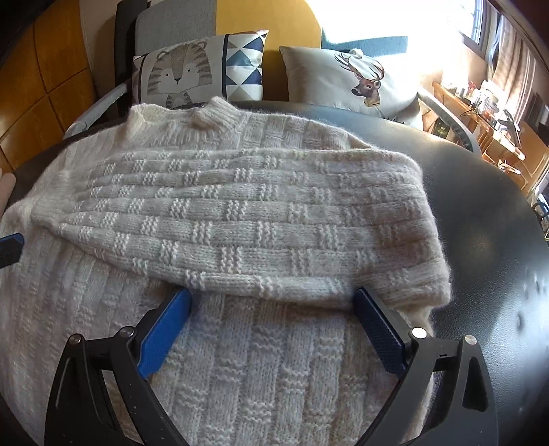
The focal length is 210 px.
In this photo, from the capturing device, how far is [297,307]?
0.341ft

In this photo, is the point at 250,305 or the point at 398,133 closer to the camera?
the point at 250,305

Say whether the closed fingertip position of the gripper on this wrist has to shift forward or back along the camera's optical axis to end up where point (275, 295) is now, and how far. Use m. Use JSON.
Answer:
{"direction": "back", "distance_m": 0.026}

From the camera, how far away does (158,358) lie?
6.7 cm

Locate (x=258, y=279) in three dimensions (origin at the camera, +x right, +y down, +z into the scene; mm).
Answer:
(-6, 26, 108)

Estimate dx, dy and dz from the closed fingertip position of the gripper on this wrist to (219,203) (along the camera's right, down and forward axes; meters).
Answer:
(-0.035, -0.053, 0.005)

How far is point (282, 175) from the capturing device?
14.7 centimetres

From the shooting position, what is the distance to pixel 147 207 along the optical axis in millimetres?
136

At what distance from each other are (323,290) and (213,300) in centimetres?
5.8

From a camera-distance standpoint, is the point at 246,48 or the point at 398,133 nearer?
the point at 398,133

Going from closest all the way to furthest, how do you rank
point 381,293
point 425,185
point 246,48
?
point 381,293, point 425,185, point 246,48

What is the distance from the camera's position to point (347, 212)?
5.12 inches

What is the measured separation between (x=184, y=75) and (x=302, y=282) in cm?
73.0

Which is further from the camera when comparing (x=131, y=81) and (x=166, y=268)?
(x=131, y=81)

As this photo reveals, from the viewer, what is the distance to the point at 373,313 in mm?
84

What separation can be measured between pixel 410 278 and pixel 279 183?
0.344ft

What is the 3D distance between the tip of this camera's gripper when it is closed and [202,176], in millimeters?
94

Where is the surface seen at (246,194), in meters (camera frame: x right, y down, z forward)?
(-0.016, -0.023, 0.138)

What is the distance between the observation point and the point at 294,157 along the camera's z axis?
0.156 metres

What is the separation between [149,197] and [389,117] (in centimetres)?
70.6

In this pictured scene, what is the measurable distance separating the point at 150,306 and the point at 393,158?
0.655 feet

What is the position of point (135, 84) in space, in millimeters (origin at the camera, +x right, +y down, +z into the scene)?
(-496, -528, 517)

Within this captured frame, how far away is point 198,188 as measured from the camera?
143mm

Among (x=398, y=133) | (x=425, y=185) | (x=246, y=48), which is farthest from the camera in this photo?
(x=246, y=48)

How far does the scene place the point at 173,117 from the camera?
0.191 meters

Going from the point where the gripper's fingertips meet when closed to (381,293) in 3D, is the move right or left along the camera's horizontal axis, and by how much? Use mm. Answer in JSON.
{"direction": "right", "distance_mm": 60}

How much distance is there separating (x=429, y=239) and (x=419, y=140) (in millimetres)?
201
